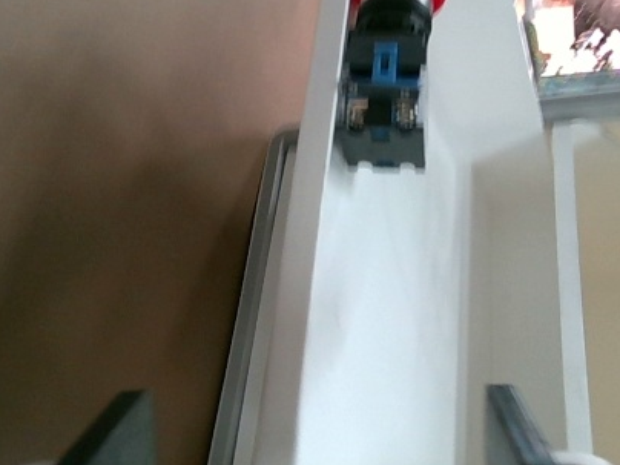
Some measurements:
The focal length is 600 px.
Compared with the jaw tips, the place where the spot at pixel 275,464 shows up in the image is lower.
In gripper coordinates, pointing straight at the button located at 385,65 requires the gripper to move up.
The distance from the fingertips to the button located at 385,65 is 12.1cm.
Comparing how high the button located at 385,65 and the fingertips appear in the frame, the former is higher.
